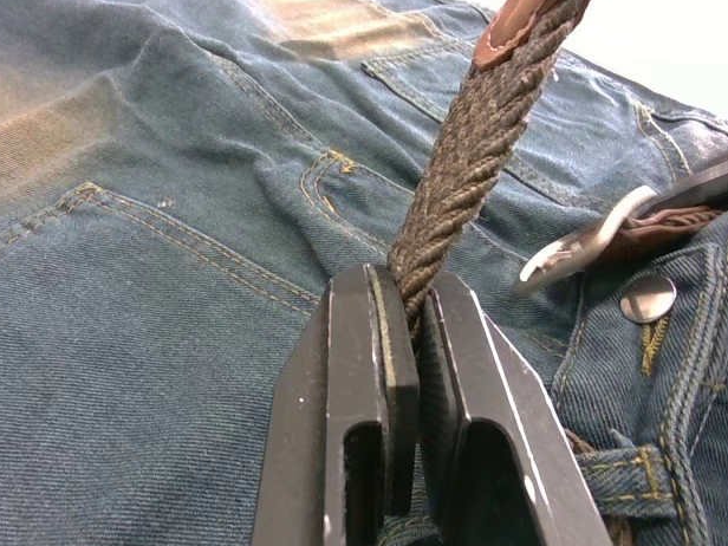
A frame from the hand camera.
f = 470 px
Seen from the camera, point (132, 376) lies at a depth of 14.7 cm.
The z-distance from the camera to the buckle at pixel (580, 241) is 15.4 cm.
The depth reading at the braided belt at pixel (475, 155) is 7.6 cm.
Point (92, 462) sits 12.9 cm from the camera.
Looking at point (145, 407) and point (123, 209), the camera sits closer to point (145, 407).
